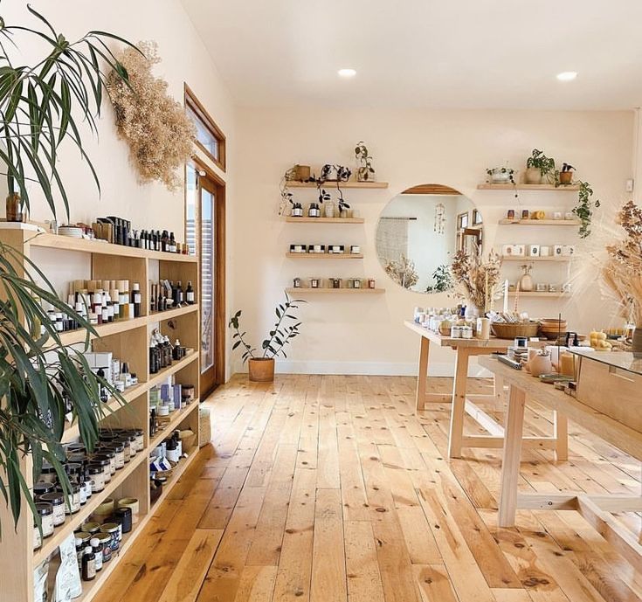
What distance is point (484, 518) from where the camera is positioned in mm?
2711

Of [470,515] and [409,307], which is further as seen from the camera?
[409,307]

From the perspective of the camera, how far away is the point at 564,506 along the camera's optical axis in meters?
2.50

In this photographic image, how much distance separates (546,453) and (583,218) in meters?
3.34

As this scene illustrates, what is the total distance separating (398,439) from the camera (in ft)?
13.1

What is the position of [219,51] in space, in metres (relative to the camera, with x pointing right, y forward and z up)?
(-0.81, 4.74, 2.00)

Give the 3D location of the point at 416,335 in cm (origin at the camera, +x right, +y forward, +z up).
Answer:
(104, 647, -38)

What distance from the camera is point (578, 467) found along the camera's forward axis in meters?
3.50

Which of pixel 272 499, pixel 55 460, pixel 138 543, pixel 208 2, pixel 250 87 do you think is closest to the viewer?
pixel 55 460

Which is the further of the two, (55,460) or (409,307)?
(409,307)

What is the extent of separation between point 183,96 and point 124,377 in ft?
7.90

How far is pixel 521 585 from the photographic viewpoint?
212 cm

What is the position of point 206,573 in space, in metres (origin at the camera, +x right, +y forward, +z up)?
(-0.42, 2.18, -1.01)

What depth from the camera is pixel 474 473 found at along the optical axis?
3.33 metres

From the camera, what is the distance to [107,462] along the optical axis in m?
2.19

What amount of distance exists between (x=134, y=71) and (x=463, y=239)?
4371 mm

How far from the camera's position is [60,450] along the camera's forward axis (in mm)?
1121

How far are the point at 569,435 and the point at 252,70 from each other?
3.93 m

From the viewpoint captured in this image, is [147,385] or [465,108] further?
[465,108]

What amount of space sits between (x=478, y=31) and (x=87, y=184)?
3120 mm

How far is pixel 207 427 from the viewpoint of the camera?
3785 mm

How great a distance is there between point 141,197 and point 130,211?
0.20 m

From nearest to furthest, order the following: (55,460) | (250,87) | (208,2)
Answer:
(55,460), (208,2), (250,87)
